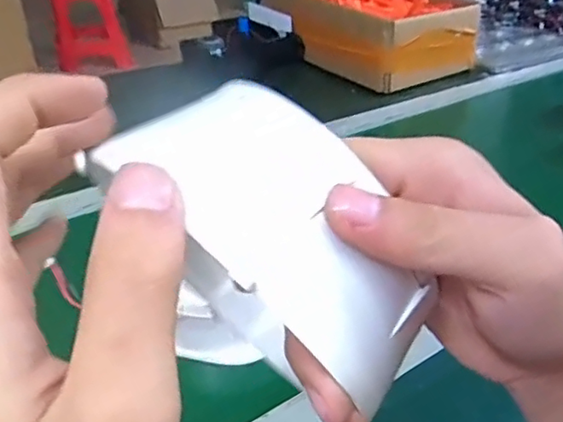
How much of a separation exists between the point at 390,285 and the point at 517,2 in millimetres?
1505

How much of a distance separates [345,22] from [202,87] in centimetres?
31.7

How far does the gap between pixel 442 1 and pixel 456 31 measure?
0.259ft

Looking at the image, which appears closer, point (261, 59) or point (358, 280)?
point (358, 280)

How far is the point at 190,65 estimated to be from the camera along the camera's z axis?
119.8cm

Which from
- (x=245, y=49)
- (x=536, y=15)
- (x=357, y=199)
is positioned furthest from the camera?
(x=536, y=15)

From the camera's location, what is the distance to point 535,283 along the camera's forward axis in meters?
0.15

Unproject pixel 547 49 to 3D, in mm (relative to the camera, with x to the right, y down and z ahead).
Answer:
(602, -368, 1266)

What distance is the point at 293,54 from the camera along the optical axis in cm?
117.2

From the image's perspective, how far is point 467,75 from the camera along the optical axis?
1137 mm

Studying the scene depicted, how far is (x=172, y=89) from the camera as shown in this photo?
3.975ft

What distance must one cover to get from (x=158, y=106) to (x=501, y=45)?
0.72 metres

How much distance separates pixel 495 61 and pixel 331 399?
1.16 m

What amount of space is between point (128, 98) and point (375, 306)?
111.6 cm

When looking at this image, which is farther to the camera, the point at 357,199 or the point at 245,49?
the point at 245,49

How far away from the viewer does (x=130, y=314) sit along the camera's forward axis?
0.436ft

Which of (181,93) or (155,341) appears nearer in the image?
(155,341)

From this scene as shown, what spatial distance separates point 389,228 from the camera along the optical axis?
152mm

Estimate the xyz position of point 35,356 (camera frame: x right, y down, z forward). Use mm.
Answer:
(-55, 34, 143)

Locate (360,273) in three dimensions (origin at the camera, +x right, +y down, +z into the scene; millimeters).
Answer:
(23, 18, 163)

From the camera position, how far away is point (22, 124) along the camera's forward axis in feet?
0.55

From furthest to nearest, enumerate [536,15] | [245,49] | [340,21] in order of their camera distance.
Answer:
[536,15]
[245,49]
[340,21]

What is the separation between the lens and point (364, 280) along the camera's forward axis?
0.537ft
